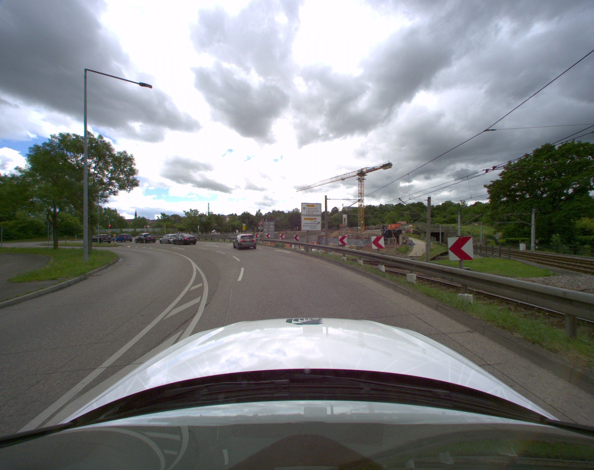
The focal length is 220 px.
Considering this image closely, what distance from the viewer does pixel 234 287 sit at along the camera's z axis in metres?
6.53

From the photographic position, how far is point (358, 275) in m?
7.86

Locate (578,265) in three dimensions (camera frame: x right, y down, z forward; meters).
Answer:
(20.92, 2.38, 16.77)

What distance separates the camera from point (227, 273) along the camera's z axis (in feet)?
29.4

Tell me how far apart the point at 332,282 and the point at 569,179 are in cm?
5203

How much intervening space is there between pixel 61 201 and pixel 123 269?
29.8 feet

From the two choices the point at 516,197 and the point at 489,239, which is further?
the point at 489,239

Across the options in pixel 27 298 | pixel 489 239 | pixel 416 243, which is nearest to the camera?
pixel 27 298

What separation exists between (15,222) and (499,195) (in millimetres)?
105984

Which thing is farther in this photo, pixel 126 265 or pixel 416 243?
pixel 416 243

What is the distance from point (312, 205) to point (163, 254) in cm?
1380

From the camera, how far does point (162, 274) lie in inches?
368

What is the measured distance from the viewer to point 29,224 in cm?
5058

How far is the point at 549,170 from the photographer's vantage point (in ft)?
123

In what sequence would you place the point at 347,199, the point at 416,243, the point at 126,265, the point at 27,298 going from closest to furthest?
the point at 27,298, the point at 126,265, the point at 347,199, the point at 416,243

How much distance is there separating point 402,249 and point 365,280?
56.4 meters

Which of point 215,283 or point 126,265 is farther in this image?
point 126,265

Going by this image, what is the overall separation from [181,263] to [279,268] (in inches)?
272

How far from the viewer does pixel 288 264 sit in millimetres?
11105

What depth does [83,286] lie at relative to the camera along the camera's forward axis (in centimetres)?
754

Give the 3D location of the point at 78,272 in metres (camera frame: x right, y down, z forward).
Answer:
(-9.01, 1.53, 8.98)

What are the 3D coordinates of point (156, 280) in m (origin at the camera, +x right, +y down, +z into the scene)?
(-5.35, 1.69, 8.20)

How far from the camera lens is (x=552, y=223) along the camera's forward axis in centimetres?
4271
